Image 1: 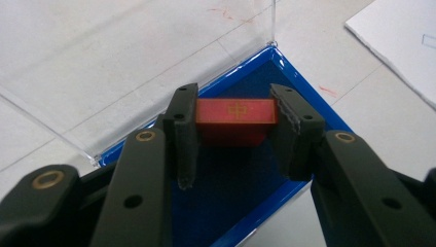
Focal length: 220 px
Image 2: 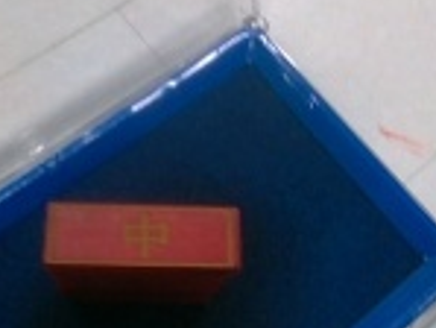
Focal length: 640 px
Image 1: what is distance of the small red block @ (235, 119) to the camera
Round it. 10 cm from the camera.
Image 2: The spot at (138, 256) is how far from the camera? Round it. Looks like 11 cm.
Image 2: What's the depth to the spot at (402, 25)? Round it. 20 cm, roughly.
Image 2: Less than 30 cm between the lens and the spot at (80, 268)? Yes
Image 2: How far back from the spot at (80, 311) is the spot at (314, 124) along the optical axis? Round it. It's 2 cm farther away.
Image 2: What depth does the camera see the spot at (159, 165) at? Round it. About 15 cm.
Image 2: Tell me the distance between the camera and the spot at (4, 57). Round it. That's 17 cm.
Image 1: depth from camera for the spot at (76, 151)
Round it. The depth is 14 cm.
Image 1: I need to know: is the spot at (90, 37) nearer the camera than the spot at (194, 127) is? No
